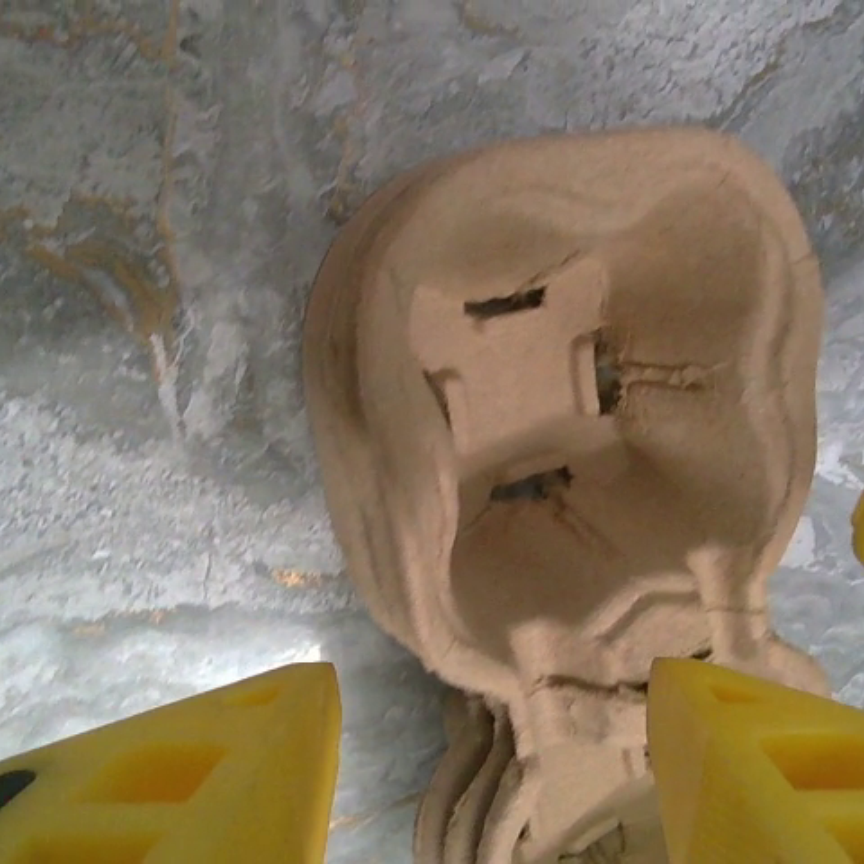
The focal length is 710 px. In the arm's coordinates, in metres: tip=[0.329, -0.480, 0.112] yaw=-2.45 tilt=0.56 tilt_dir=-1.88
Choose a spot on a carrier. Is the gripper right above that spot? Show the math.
Carrier: at (562, 414)
Where the gripper would land: (404, 614)
Gap right in the image ≈ 0.059 m
Gap up in the image ≈ 0.026 m
Image right, in the arm's axes = (cos(yaw), sin(yaw)) = (cos(-2.45), sin(-2.45)) = (-0.770, -0.638)
Image up, in the arm's axes = (-sin(yaw), cos(yaw)) = (0.638, -0.770)
Move = gap right × image right + gap up × image up = 0.059 × (-0.770, -0.638) + 0.026 × (0.638, -0.770) = (-0.029, -0.058) m
Target = tip + move = (0.329, -0.480) + (-0.029, -0.058) = (0.300, -0.538) m
Distance to move = √((-0.029)² + (-0.058)²) = 0.065 m
Lined up (within 0.02 m)? 0.065 ≥ 0.02, so no
